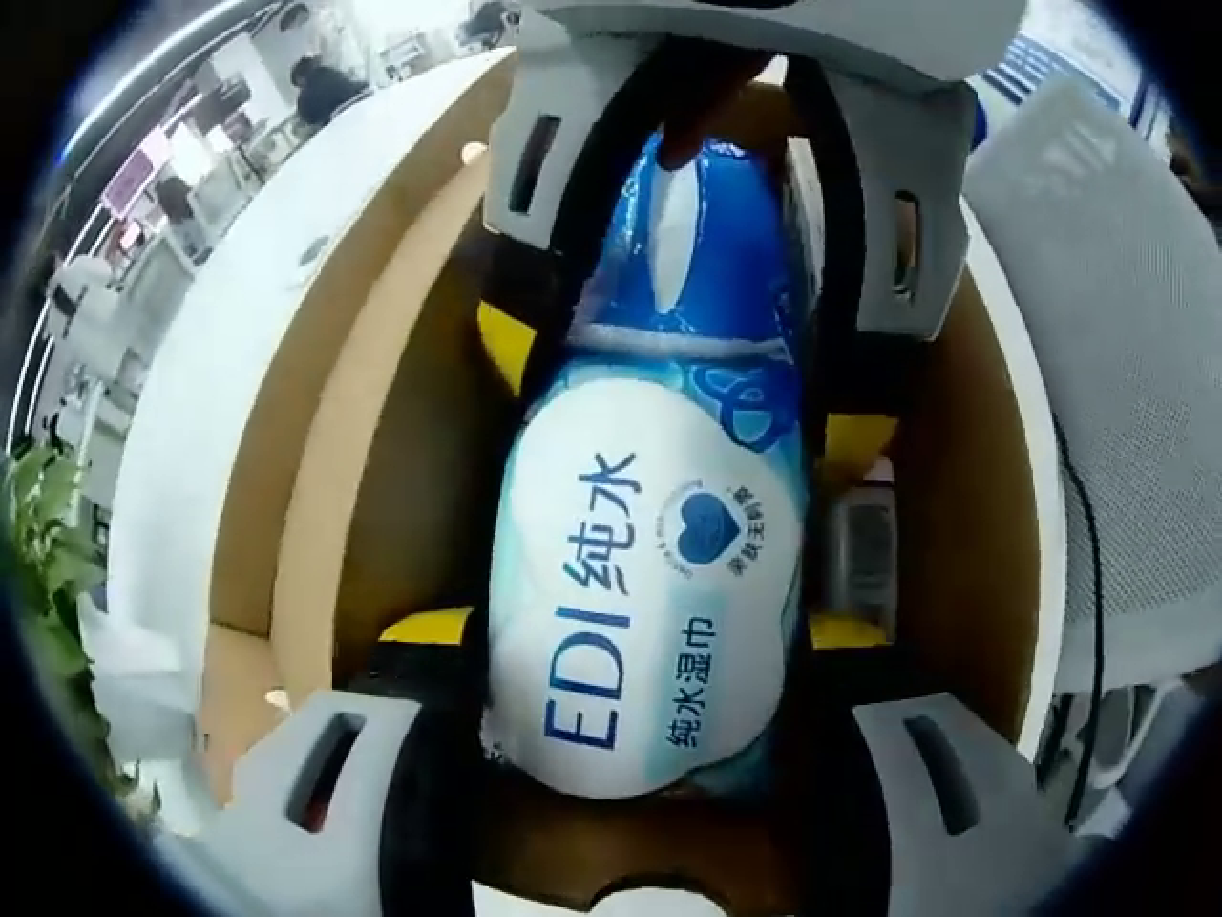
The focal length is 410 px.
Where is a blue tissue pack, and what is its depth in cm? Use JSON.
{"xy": [642, 597], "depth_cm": 8.9}
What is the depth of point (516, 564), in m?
0.10
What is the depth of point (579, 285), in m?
0.10
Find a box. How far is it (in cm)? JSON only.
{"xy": [371, 495], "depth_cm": 8.5}
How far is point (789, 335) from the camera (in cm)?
12.4
